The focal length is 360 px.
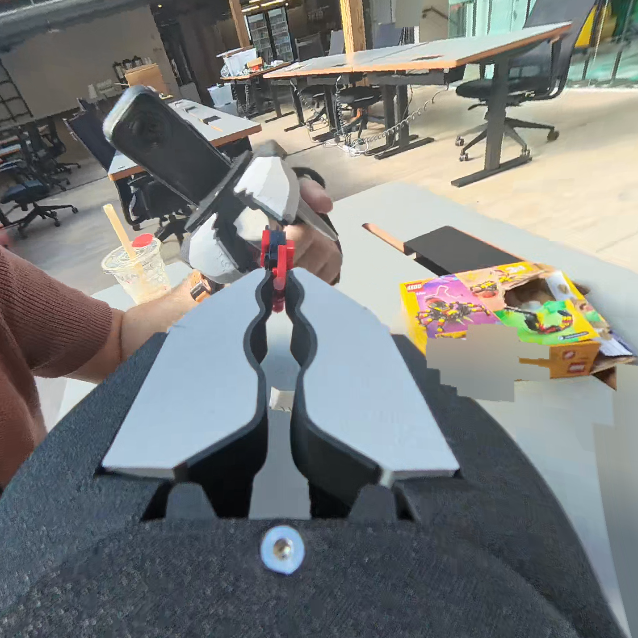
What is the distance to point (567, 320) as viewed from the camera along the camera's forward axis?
0.390 meters

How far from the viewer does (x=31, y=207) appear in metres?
4.196

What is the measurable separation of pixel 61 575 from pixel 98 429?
26mm

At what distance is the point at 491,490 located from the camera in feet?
0.216

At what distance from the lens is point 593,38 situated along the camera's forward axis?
3.427 metres

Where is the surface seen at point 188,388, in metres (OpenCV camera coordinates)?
(-0.029, 0.015, 0.076)

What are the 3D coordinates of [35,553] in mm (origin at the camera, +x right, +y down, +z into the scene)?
(-41, 34, 49)

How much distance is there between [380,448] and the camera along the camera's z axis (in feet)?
0.229

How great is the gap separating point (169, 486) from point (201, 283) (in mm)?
291

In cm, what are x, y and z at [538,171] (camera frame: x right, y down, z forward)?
(136.2, -94.5, 241.8)

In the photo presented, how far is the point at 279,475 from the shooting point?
1.179 feet

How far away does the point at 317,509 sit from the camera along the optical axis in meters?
0.327

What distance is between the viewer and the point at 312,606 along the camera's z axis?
46mm

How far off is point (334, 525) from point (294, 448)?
2.9cm

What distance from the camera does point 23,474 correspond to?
0.058 m

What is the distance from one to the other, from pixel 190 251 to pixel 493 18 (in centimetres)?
546.5

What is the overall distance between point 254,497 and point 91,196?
17.185ft
